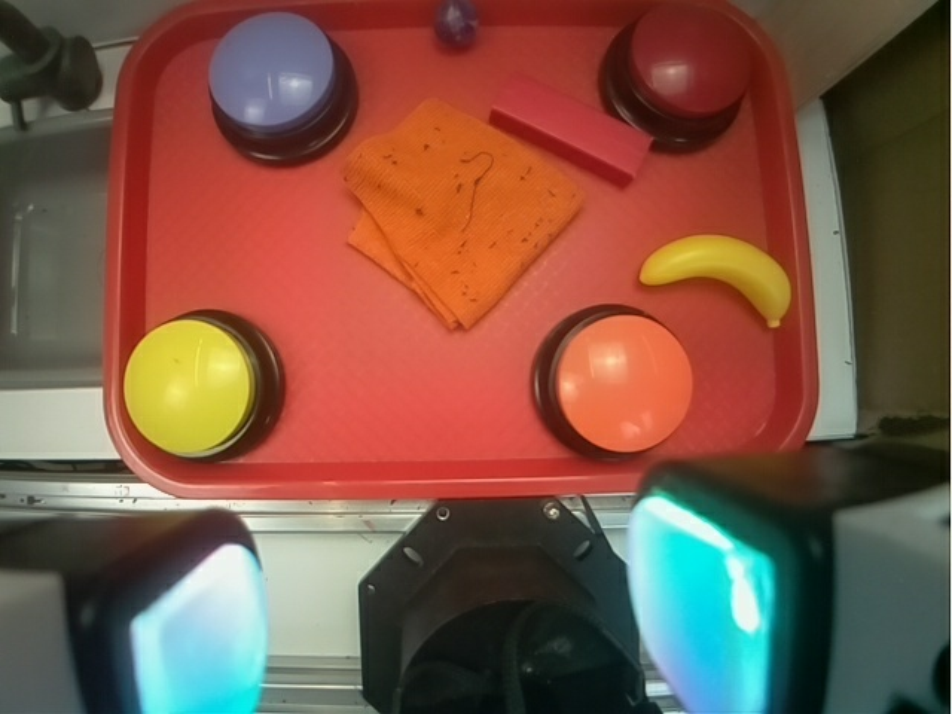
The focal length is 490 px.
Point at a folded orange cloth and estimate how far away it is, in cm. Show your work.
Pixel: (463, 210)
Opposite edges: (374, 137), (527, 269)
Apparent span = √((527 − 374)² + (269 − 137)²) = 202 px
True span ≈ 11.3 cm
Distance from the camera = focal length × true span / apparent span = 490 × 11.3 / 202 = 27.4 cm
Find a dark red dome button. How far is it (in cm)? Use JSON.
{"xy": [687, 67], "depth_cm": 26.3}
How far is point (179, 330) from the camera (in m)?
0.247
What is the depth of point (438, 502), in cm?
27.4
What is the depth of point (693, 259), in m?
0.273
